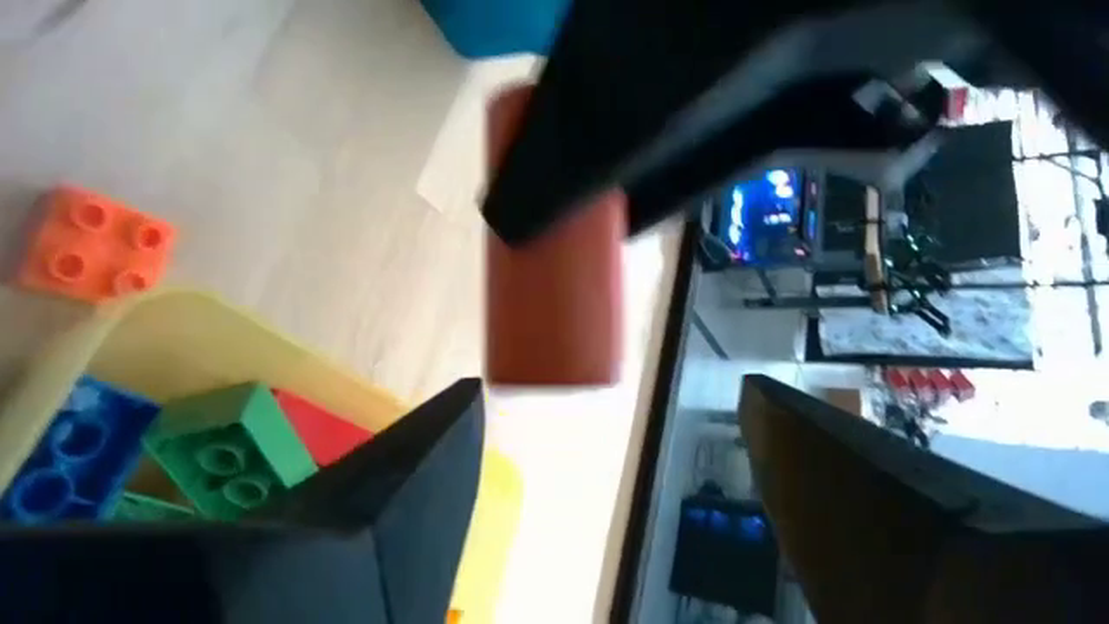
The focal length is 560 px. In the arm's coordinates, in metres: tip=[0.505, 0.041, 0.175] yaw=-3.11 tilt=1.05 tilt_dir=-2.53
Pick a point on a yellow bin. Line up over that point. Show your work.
Yellow bin: pixel (260, 338)
Spot straight below the gripper: (273, 401)
Gap right in the image ≈ 0.005 m, ignoring height (the point only appears left of the landing spot because of the viewpoint)
Gap up in the image ≈ 0.021 m
Image right, in the arm's axes = (cos(yaw), sin(yaw)) = (cos(-3.11), sin(-3.11)) = (-1.000, -0.032)
Image up, in the arm's axes = (-sin(yaw), cos(yaw)) = (0.032, -1.000)
Move = gap right × image right + gap up × image up = 0.005 × (-1.000, -0.032) + 0.021 × (0.032, -1.000) = (-0.004, -0.021) m
Goal = tip + move = (0.505, 0.041) + (-0.004, -0.021) = (0.501, 0.020) m
Distance to move = √((-0.004)² + (-0.021)²) = 0.021 m
Lined up before moving (within 0.02 m)? 0.021 ≥ 0.02, so no
